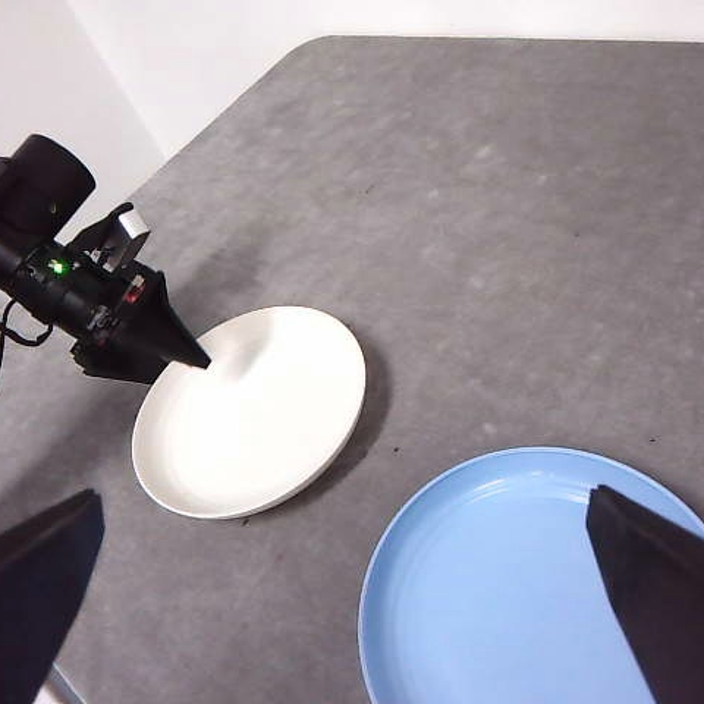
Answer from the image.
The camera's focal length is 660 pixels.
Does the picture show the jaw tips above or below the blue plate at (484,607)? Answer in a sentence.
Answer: In the picture, the jaw tips are above the blue plate at (484,607).
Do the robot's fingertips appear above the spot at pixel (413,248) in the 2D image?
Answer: No.
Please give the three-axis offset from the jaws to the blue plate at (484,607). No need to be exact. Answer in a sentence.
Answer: Seen from the gripper's frame, the fingertips reach the blue plate at (484,607) by moving 8 cm right, 20 cm down and 20 cm forward.
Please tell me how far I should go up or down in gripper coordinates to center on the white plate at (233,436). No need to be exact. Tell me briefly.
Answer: You'd move 19 cm down.
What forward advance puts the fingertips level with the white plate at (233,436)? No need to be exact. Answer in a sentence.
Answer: The approach-axis offset between the TCP and the white plate at (233,436) is 37 cm.
